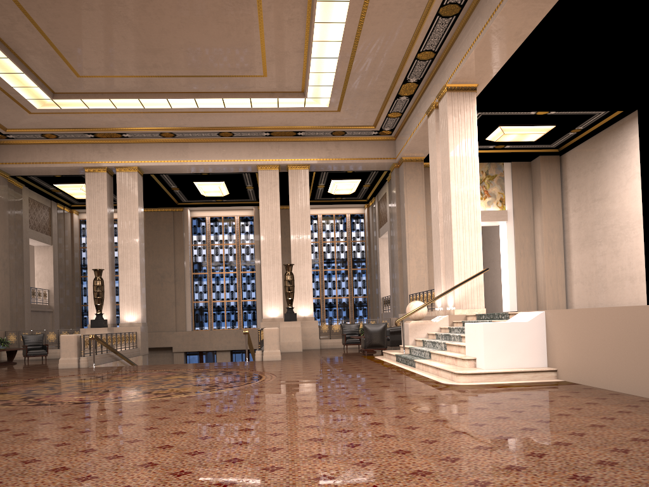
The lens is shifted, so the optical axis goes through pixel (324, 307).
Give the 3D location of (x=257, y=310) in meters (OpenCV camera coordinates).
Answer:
(-3.11, 0.13, 25.77)

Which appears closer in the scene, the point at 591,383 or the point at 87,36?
the point at 591,383

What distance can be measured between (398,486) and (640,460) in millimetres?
1572

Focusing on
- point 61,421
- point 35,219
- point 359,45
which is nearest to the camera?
point 61,421

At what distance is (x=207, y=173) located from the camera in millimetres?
19964

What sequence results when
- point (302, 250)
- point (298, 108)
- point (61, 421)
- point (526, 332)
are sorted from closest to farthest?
point (61, 421)
point (526, 332)
point (298, 108)
point (302, 250)

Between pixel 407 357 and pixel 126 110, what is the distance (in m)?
11.5

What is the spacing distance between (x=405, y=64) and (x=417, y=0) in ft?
8.63

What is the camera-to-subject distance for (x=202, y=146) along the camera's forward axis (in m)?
18.9

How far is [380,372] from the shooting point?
9.67m

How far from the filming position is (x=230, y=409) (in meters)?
6.02

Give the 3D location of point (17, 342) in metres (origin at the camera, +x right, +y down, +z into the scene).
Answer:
(-10.94, 1.25, 19.89)

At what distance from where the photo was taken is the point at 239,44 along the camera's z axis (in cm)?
1303

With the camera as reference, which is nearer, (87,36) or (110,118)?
(87,36)

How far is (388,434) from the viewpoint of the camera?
14.5 ft

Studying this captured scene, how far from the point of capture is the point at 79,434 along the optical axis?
4.88 meters

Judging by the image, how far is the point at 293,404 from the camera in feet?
20.3

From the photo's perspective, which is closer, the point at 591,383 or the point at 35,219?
the point at 591,383

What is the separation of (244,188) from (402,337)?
13.1m

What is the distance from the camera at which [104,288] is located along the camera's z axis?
61.3 ft

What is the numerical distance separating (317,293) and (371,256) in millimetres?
3074

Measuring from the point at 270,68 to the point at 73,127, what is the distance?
7397 millimetres

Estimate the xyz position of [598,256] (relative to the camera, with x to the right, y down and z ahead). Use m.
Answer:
(8.43, -1.57, 17.17)
